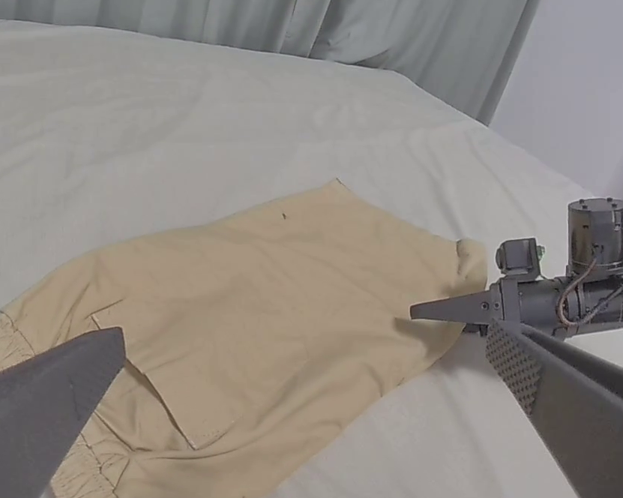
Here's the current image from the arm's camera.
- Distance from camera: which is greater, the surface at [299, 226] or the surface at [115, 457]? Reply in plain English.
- The surface at [299, 226] is the farther one.
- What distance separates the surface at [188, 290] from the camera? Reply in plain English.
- I'd estimate 31.8 centimetres.
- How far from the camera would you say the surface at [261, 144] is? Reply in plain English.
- 61.0 centimetres or so.
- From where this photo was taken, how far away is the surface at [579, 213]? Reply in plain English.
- Somewhere near 29.8 centimetres.
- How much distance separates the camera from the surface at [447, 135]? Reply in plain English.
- Approximately 99.8 centimetres.
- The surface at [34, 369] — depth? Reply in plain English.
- About 6.8 centimetres from the camera.
